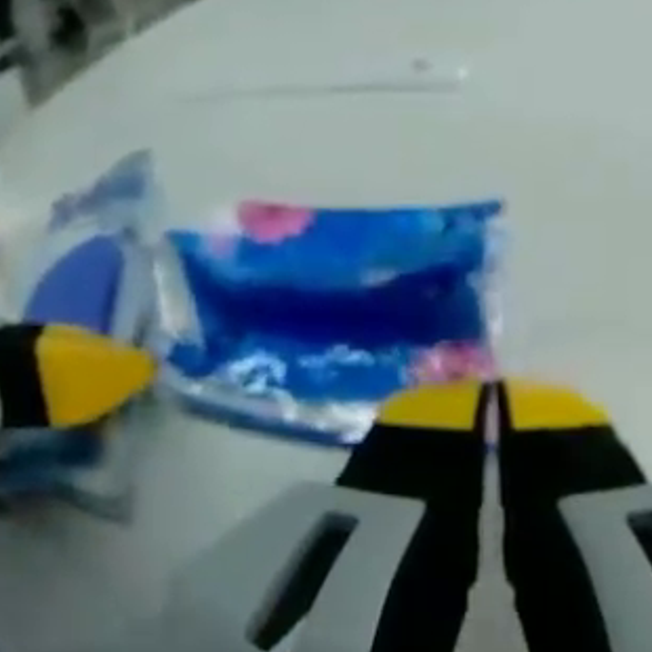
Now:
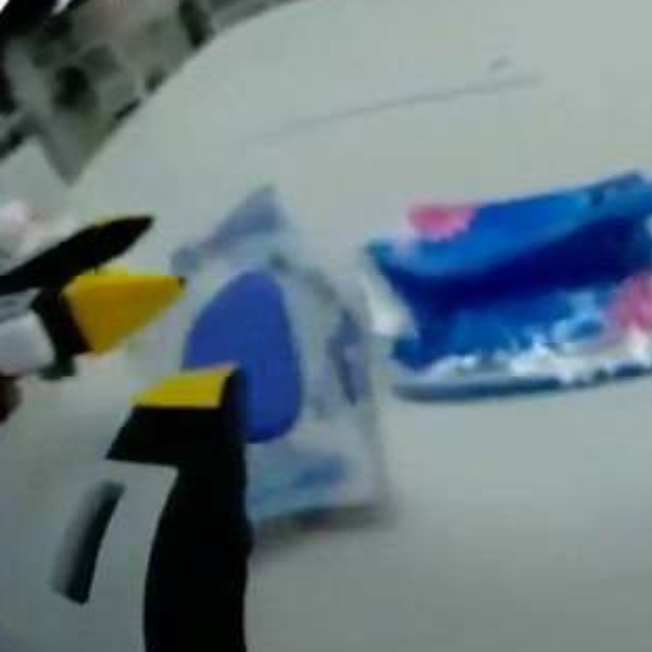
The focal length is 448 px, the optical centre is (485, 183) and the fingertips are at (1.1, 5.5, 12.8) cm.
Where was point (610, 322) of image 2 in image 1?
[409, 380]
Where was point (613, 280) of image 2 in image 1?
[425, 338]
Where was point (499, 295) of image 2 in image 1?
[297, 321]
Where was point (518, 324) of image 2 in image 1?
[309, 358]
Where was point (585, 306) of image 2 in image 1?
[388, 357]
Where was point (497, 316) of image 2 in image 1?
[288, 344]
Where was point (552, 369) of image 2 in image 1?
[325, 419]
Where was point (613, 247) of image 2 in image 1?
[432, 295]
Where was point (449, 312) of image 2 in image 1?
[240, 326]
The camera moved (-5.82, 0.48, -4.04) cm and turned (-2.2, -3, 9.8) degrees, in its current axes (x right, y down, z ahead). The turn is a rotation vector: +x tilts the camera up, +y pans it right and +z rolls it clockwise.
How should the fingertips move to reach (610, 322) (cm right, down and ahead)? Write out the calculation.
Match in image 1: (409, 380)
Lens distortion: too large to triangulate
Estimated depth ≈ 17.5 cm
Right of the camera ≈ 5.2 cm
Down from the camera ≈ 5.8 cm
From the fingertips = (right, down, depth) - fingertips = (5.2, 5.8, 17.5) - (1.1, 5.5, 12.8) = (4.1, 0.3, 4.7) cm
Would closing now pinch that exact spot? no
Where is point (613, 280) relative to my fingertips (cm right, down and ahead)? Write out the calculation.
Match in image 1: (425, 338)
Lens distortion: small
With the camera's turn undone = (425, 338) rotated by (2.2, 3, -9.8) degrees = (475, 324)
Parallax in x = 475 - 613 = -138 px
Pixels from centre = 475 - 485 = -10 px
Depth = (focal length · move right - pixels from centre · move ahead) / parallax = (448 · (-5.82) - (-10) · (-4.04)) / (-138) = (-2607.36 - 40.4) / (-138) = -2647.76 / (-138) = 19.2 cm
Right of the camera ≈ 5.7 cm
Down from the camera ≈ 4.4 cm
From the fingertips = (right, down, depth) - fingertips = (5.7, 4.4, 19.2) - (1.1, 5.5, 12.8) = (4.6, -1.1, 6.4) cm
Would closing now pinch that exact spot? no
